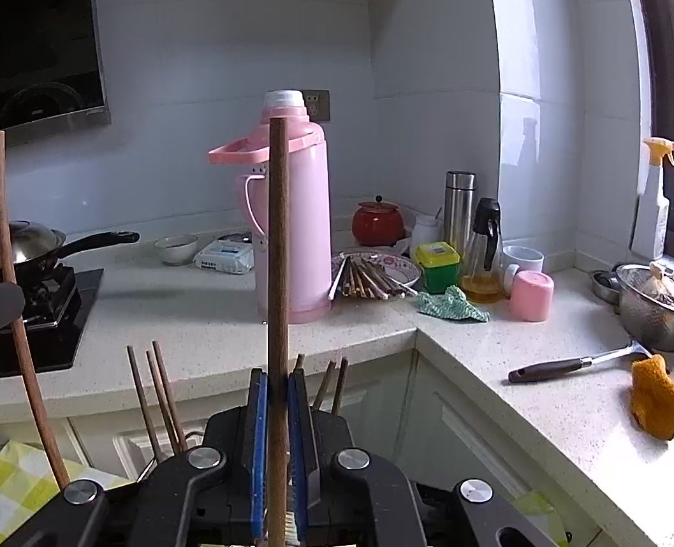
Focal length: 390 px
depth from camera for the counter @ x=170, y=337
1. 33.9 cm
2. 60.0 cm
2
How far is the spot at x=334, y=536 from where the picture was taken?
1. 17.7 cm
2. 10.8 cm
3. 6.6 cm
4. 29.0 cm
3
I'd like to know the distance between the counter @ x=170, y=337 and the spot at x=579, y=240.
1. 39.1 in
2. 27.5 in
1
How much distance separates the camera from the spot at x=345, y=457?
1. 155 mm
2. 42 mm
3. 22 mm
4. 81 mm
4
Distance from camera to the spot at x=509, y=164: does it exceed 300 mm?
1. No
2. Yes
2
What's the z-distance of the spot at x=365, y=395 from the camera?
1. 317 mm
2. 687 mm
2
